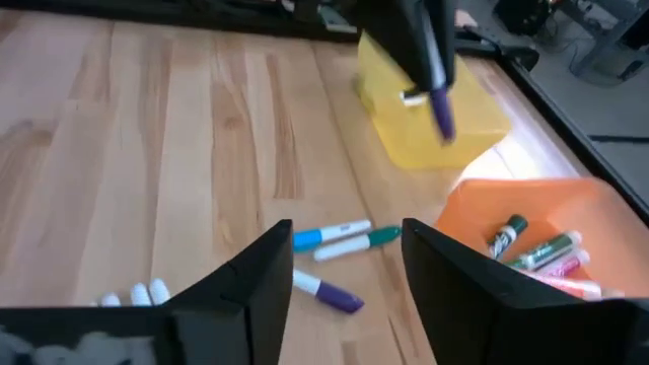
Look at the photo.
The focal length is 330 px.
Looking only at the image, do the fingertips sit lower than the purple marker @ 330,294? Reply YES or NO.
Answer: NO
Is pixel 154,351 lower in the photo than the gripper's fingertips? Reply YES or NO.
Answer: YES
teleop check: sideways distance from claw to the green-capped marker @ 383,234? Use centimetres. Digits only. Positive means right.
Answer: +4.5
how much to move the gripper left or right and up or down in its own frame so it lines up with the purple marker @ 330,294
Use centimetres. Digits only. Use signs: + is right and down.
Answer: (-0.4, +11.4)
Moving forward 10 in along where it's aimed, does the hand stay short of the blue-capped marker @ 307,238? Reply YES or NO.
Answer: NO
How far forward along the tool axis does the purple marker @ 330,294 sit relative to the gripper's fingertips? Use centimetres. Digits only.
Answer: 10.9
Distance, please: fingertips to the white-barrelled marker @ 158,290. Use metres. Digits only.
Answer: 0.184
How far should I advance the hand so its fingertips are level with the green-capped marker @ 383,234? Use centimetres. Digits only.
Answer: 16.5
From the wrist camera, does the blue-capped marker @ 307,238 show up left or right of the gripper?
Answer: left
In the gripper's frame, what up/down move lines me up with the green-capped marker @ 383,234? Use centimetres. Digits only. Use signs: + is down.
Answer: +9.4
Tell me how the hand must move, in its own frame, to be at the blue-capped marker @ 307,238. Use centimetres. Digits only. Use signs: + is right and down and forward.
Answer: (-2.3, +8.6, +14.5)
